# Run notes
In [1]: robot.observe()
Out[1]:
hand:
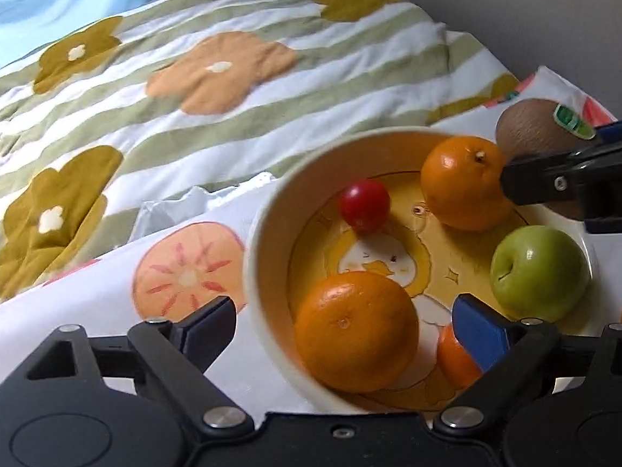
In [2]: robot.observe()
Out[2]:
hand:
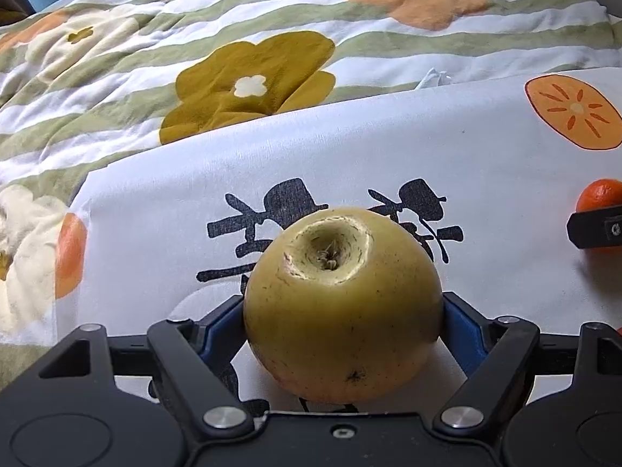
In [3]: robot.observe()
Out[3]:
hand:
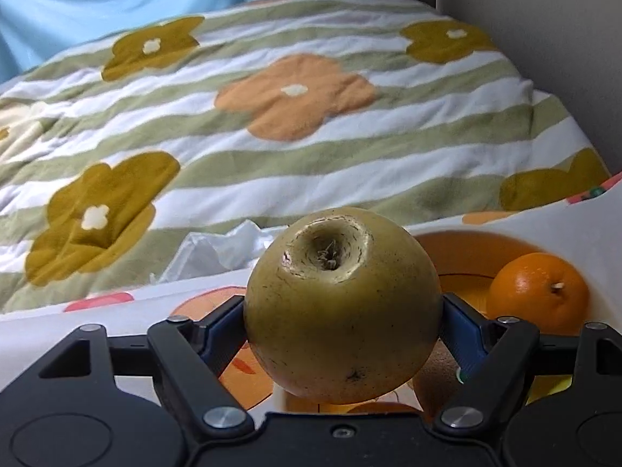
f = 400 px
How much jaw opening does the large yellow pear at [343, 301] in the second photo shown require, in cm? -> The large yellow pear at [343, 301] in the second photo shown: about 6.3 cm.
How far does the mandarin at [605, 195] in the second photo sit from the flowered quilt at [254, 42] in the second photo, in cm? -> They're about 58.7 cm apart.
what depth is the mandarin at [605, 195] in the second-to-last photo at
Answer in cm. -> Depth: 17.5 cm.
